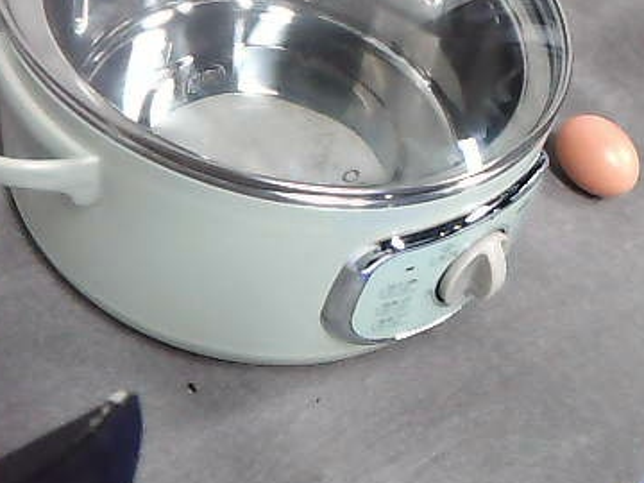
<question>By how much should the gripper move forward to bring its tips level with the egg in cm? Tell me briefly.</question>
<answer>Around 37.6 cm to go.</answer>
<question>For the egg, what's the left/right correction for the gripper in cm? Tell me briefly.</question>
<answer>Approximately 11.1 cm right.</answer>
<question>Estimate how far the pot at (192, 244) sits to the left or right of the gripper tips. Give it in cm. Tell me briefly.</question>
<answer>Maybe 8.2 cm left.</answer>
<question>how much further does the gripper need to advance to be level with the pot
Give it in cm. Tell me briefly.</question>
<answer>That'd be 16.4 cm.</answer>
